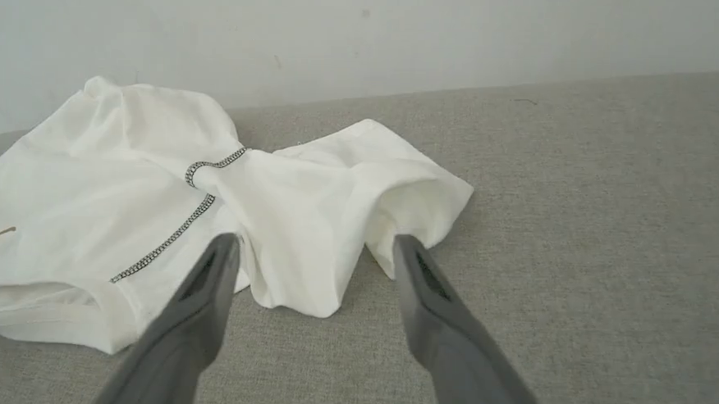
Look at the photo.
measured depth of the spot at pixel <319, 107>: 0.419 meters
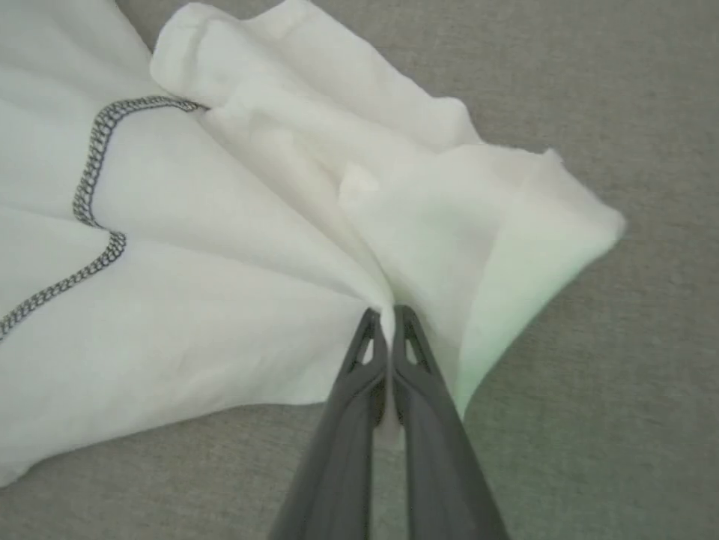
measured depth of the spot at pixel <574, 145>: 0.164 meters
